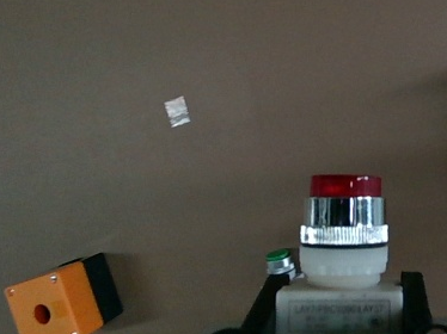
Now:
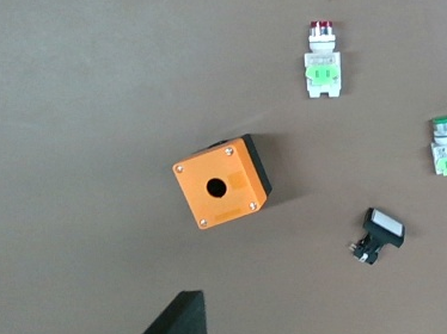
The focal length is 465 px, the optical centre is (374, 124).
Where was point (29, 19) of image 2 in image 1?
out of view
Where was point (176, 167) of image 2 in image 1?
[8, 290]
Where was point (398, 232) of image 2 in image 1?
out of view
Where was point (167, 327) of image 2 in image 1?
on the gripper
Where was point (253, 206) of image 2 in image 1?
out of view
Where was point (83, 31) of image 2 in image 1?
out of view
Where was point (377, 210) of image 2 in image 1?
out of view
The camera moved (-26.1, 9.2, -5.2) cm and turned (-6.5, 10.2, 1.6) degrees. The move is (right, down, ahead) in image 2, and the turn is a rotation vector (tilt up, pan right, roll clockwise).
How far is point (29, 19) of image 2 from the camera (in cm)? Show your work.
In image 1: out of view, so can't triangulate
Estimated depth ~ 51.8 cm
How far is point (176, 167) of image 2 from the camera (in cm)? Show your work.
In image 1: (8, 290)
Lens distortion: small
Corrected for the turn = (8, 290) rotated by (6.5, -10.2, -1.6) degrees = (-125, 269)
Parallax in x = -125 - 176 = -301 px
Pixels from centre = -125 - 374 = -499 px
Depth = (focal length * move right - pixels from centre * move ahead) / parallax = (465 * (-26.1) - (-499) * (-5.2)) / (-301) = (-12136.5 - 2594.8) / (-301) = -14731.3 / (-301) = 48.9 cm
